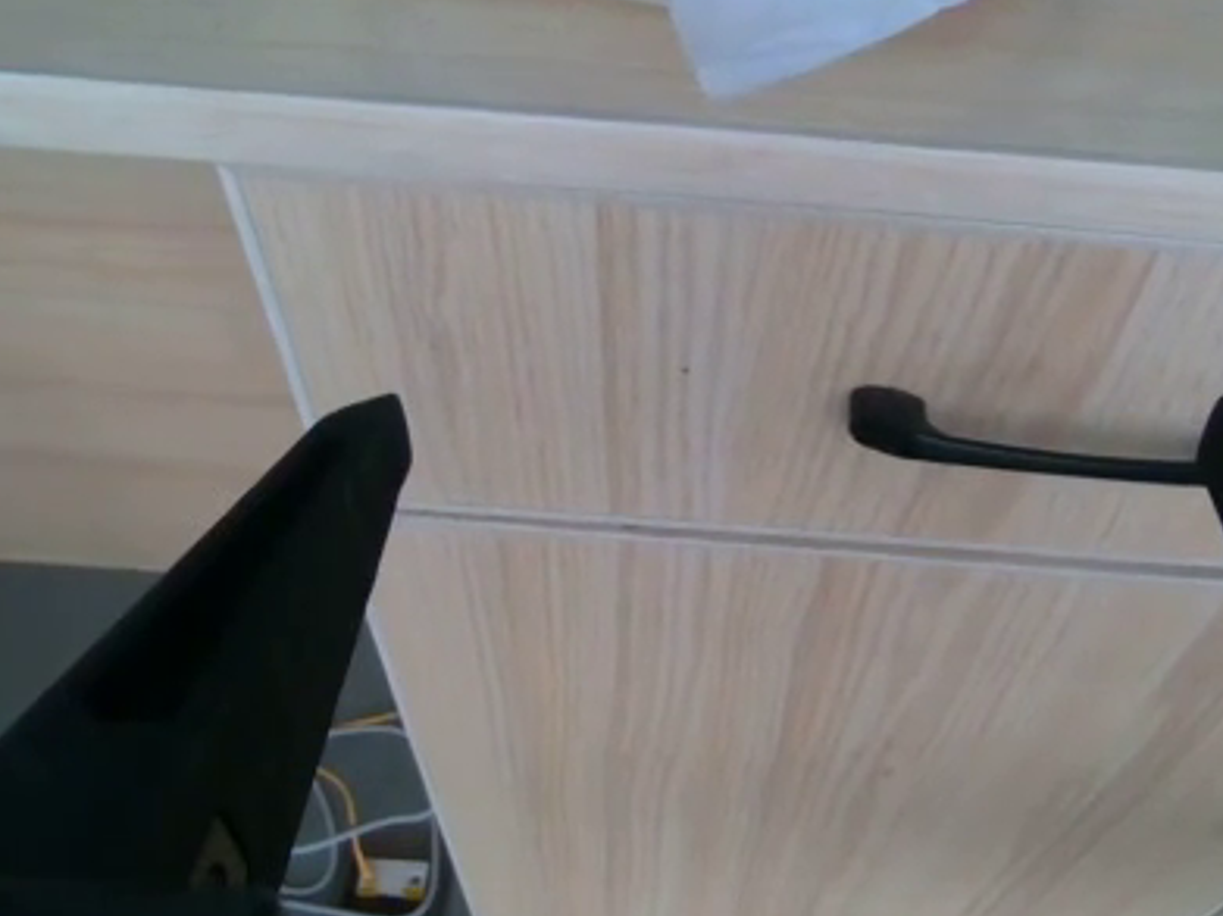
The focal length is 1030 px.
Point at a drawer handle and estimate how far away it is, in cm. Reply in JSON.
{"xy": [896, 429], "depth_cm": 29.4}
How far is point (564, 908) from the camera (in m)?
0.627
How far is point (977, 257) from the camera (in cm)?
26.8
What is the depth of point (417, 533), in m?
0.354
